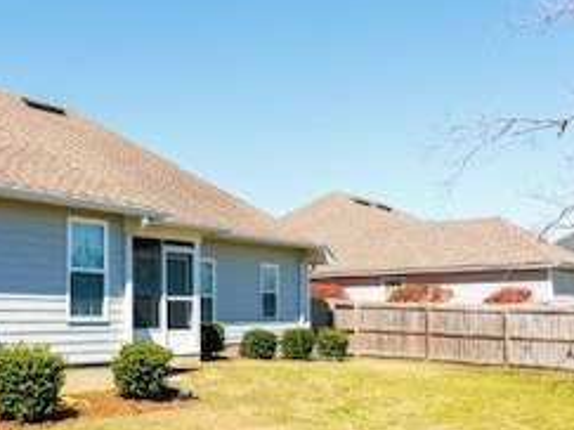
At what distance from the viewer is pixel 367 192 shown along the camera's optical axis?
131 ft

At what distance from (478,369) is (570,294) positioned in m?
16.0

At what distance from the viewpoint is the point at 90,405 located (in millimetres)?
10207

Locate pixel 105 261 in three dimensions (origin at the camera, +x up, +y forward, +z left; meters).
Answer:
(-0.84, 12.41, 3.29)

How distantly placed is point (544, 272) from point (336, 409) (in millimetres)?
20733

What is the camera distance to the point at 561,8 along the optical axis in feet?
51.3

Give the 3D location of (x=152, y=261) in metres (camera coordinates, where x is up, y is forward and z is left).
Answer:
(-1.04, 15.40, 3.01)

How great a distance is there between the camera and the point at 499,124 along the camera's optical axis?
15251 mm

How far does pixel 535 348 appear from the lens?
18414mm

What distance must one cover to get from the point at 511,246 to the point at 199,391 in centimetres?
2143

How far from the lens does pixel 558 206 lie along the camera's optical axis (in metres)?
15.1

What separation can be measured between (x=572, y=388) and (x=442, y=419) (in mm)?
5108

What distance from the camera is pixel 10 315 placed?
10613 mm

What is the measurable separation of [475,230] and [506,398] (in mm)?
20246

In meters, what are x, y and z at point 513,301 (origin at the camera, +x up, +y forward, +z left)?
(-3.44, 29.03, -8.51)

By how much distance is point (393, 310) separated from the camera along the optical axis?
69.5ft

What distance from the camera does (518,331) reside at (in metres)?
18.7

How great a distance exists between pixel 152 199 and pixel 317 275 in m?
19.1
